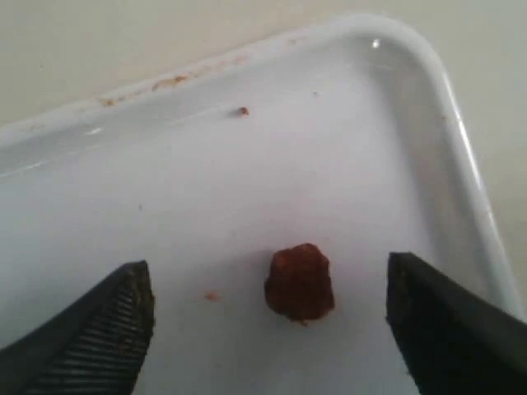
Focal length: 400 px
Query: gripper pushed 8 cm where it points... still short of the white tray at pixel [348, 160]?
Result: No
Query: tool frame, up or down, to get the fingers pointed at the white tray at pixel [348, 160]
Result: Go up.
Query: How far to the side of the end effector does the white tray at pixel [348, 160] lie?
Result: Probably 3.0 cm to the right.
